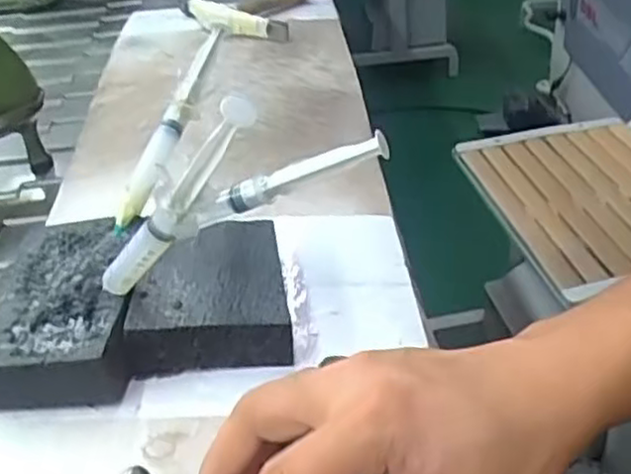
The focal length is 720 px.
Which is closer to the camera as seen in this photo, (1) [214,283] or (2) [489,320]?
(1) [214,283]

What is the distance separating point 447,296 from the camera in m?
1.408

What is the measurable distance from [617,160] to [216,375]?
31.74 inches

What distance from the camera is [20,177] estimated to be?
2.331 feet

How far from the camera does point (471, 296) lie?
4.611 feet

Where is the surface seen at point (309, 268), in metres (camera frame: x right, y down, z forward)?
(-0.004, 0.020, 0.460)

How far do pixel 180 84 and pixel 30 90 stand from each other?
24.4 cm

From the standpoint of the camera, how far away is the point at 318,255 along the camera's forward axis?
0.470m

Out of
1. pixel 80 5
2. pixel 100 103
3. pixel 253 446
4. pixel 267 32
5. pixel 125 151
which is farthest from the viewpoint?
pixel 80 5

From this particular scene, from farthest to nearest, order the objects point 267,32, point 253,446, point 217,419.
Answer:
point 267,32 → point 217,419 → point 253,446

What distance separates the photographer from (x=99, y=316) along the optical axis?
0.387m

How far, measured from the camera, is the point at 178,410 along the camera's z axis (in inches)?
14.79

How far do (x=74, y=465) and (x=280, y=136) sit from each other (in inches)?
12.83

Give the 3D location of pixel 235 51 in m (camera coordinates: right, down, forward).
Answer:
(-0.083, -0.194, 0.752)

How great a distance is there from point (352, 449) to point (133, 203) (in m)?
0.247

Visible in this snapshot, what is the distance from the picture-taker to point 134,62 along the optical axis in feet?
2.476

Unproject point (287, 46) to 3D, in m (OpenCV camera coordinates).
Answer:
(-0.029, -0.201, 0.758)

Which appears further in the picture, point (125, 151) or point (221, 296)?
point (125, 151)

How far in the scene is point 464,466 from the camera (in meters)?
0.260

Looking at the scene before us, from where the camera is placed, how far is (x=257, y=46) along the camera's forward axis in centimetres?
75.9

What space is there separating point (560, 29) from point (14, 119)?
5.836 feet

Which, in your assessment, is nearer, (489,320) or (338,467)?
(338,467)

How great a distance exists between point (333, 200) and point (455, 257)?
0.924 metres
